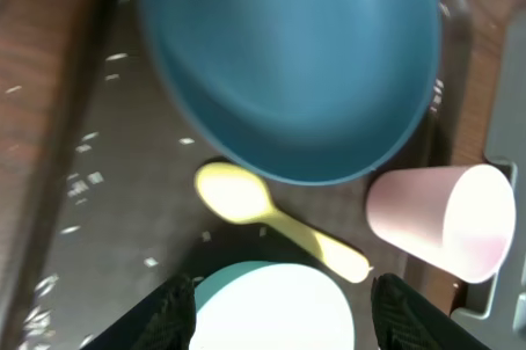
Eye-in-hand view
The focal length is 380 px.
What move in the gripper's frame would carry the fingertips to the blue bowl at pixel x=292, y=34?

Right by 0.3 in / up by 1.4 in / forward by 8.0 in.

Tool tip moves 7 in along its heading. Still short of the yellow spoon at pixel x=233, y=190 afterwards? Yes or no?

No.

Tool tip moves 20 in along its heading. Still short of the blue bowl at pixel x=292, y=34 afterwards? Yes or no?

No.

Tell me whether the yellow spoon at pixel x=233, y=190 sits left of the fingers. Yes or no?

Yes.

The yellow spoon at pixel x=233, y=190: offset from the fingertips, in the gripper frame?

Left by 1.2 in / down by 1.9 in / forward by 5.3 in.

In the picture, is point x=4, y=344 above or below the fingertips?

Below.

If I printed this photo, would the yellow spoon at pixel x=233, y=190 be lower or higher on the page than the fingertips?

Higher.

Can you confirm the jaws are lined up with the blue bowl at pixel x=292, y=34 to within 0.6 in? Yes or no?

No.

